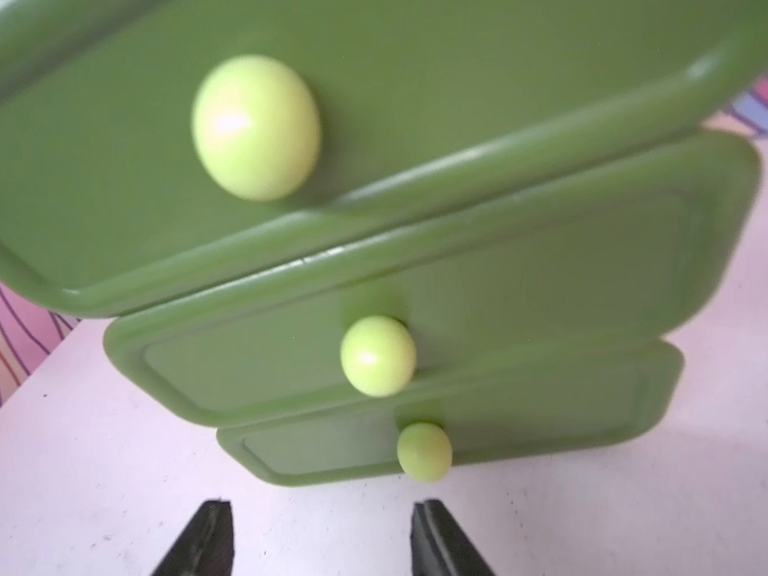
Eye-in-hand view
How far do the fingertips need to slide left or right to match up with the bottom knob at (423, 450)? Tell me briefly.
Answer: Something like 38 mm right.
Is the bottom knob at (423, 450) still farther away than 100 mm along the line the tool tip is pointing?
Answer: No.
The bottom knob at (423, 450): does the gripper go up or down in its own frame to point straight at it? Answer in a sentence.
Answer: Move down.
